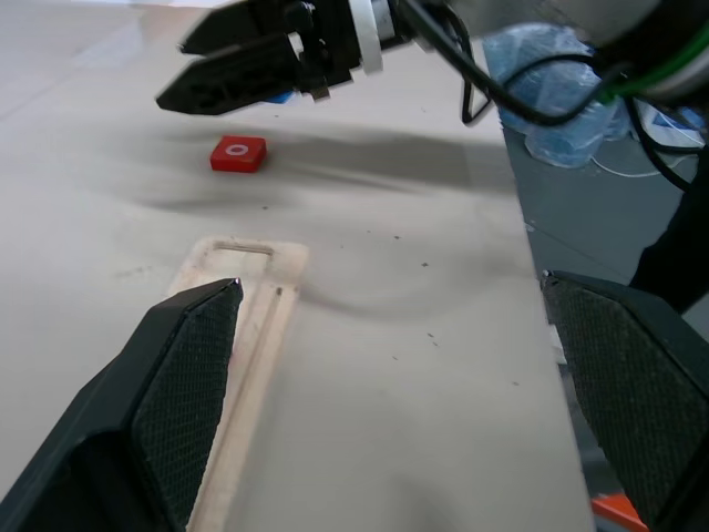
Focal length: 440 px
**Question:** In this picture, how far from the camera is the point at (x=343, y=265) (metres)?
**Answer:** The estimated depth of the point at (x=343, y=265) from the camera is 0.229 metres.

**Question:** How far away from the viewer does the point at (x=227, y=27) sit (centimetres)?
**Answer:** The estimated depth of the point at (x=227, y=27) from the camera is 24.7 centimetres.

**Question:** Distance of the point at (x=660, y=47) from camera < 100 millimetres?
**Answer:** No

